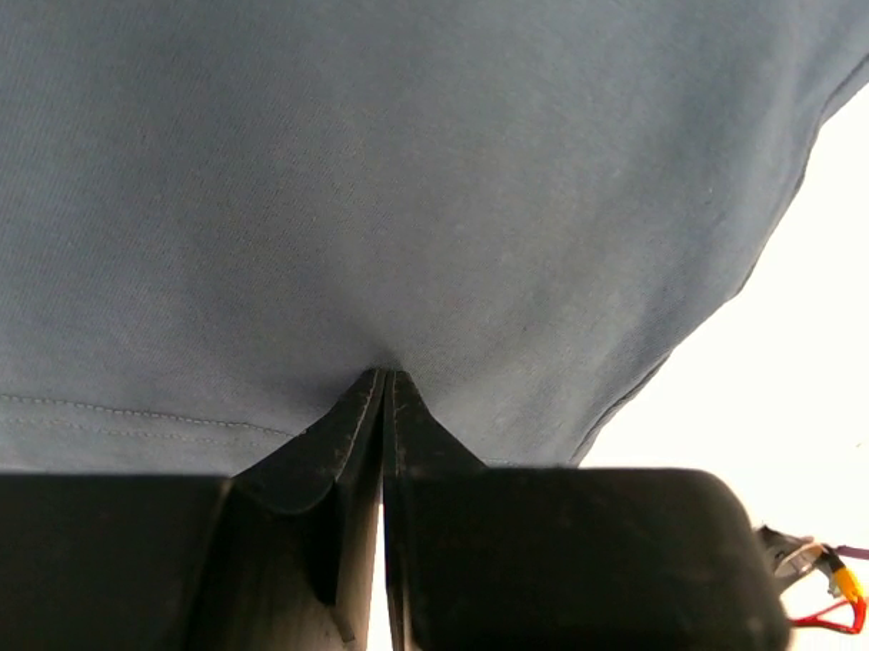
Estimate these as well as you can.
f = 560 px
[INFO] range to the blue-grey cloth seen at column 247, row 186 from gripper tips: 6 centimeters
